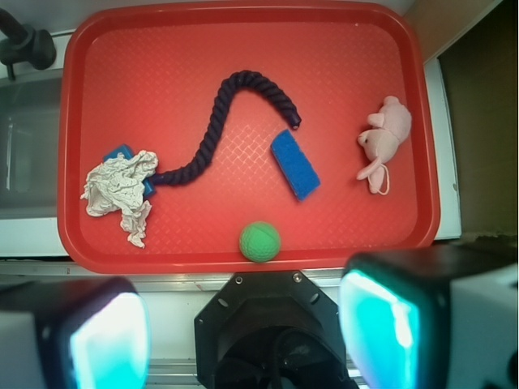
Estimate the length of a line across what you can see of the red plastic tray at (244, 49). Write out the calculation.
True size ≈ 41.0 cm
Edge pixels: (59, 142), (432, 129)
Size in the image = √((432 − 59)² + (142 − 129)²) = 373 px
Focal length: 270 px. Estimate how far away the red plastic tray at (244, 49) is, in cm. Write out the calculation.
Distance = focal length × true size / size in the image = 270 × 41.0 / 373 = 29.7 cm
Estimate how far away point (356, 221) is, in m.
0.290
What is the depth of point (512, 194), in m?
0.229
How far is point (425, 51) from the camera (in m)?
0.289
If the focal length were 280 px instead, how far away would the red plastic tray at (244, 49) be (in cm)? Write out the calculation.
Distance = focal length × true size / size in the image = 280 × 41.0 / 373 = 30.8 cm
